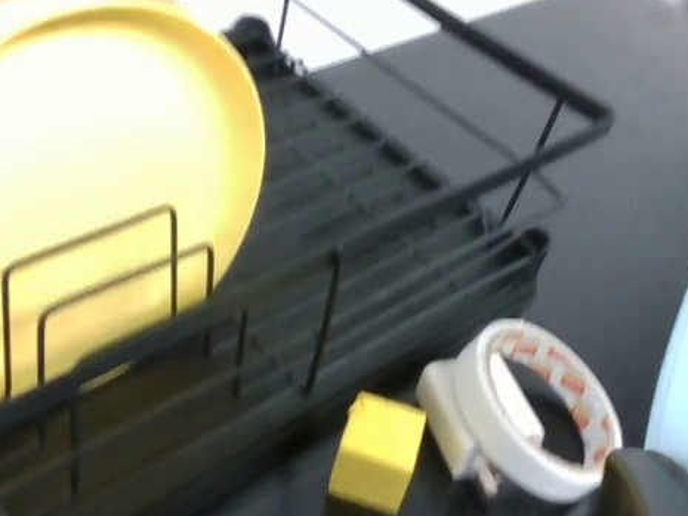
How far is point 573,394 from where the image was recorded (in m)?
0.51

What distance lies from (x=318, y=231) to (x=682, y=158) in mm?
361

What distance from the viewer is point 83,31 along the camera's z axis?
369 mm

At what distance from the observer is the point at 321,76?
2.511 feet

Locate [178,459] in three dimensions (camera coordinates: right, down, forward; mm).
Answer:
(-84, 102, 448)

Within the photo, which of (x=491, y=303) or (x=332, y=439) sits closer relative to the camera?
(x=332, y=439)

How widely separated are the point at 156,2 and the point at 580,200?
415 mm

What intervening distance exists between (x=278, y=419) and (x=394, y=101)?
0.38 meters

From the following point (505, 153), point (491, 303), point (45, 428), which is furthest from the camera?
point (505, 153)

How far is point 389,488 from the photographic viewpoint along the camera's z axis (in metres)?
0.44

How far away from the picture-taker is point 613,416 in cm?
49.9

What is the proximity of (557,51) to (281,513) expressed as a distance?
0.62 m

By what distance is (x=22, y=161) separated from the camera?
0.37m

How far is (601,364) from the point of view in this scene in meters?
0.56

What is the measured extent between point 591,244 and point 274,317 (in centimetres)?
25.8

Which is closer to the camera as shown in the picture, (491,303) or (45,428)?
(45,428)

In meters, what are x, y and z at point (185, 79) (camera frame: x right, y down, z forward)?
(-0.072, -0.081, 0.407)

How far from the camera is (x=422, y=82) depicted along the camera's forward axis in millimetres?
806

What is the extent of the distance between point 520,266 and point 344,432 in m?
0.20

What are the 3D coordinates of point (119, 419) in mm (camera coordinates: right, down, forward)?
(-116, 84, 458)

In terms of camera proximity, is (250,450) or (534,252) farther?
(534,252)

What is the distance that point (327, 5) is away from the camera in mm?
704

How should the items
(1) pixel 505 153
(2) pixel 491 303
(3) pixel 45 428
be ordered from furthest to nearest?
(1) pixel 505 153
(2) pixel 491 303
(3) pixel 45 428
